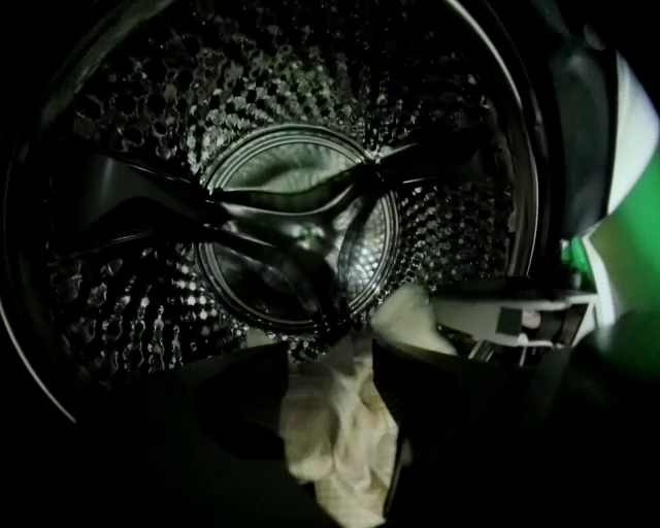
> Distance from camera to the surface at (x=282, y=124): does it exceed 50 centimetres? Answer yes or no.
no
